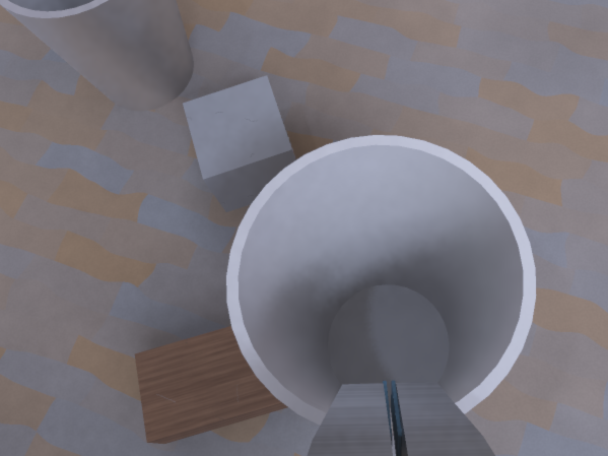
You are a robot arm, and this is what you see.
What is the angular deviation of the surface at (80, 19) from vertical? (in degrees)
6
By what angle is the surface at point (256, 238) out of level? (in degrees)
84
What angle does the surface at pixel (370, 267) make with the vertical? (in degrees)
6
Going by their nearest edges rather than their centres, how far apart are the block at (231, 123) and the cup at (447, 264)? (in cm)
4.8
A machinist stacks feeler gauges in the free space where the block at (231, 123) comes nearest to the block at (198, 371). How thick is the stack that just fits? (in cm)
5.5
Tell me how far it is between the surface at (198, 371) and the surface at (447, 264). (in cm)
10.2
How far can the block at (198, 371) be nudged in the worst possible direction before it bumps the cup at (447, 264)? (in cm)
1.4
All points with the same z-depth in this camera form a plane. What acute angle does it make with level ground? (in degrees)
21
